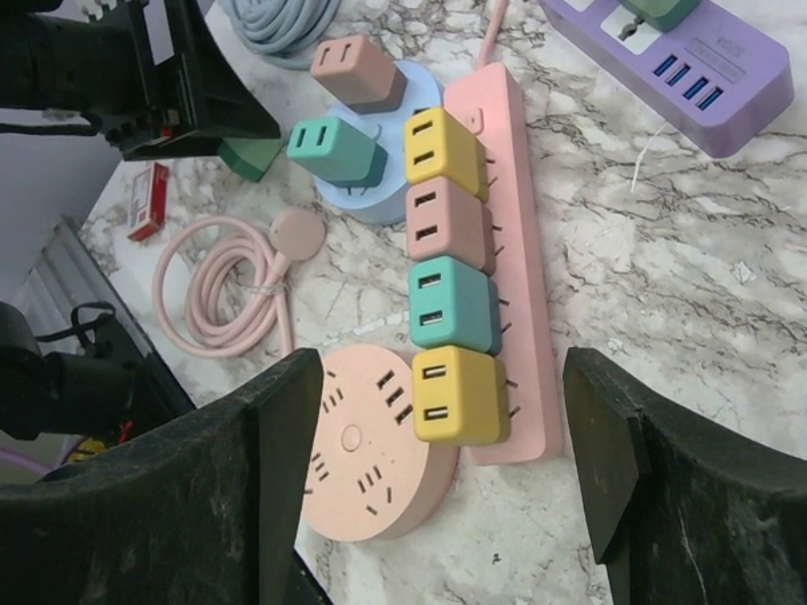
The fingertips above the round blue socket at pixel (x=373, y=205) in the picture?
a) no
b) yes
a
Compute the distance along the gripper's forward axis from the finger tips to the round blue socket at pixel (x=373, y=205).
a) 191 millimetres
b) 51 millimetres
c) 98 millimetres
a
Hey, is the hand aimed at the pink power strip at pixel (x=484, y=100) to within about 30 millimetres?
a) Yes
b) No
b
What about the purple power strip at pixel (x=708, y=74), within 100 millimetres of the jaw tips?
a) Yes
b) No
b
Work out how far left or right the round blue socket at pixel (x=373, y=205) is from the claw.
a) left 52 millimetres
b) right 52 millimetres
a
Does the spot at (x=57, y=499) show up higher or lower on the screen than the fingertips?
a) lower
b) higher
a
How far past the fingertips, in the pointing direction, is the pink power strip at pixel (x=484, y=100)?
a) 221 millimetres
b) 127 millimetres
a
